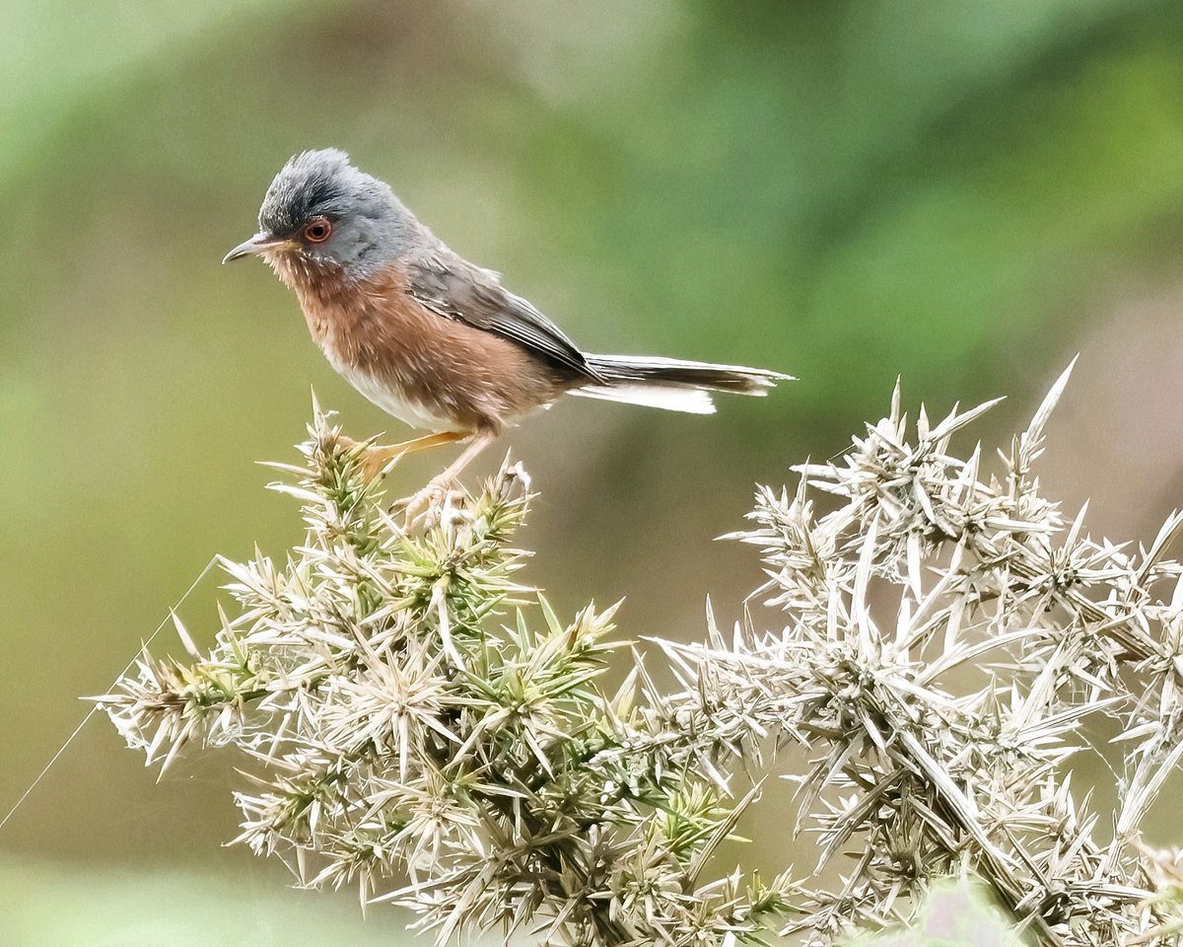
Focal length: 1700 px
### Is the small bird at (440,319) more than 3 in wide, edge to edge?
no

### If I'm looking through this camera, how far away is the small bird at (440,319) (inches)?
approximately 14.1 in

